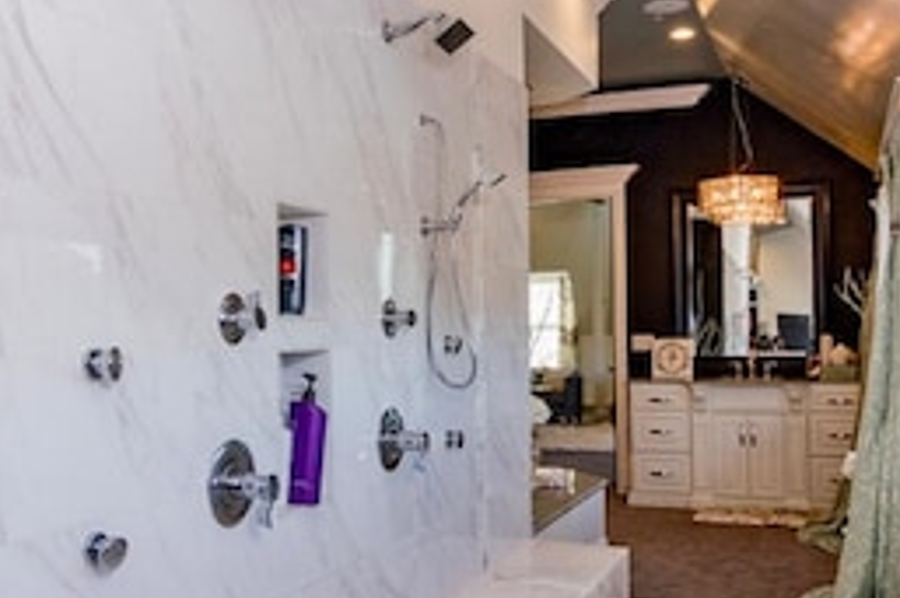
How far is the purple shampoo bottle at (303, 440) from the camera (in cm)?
232.6
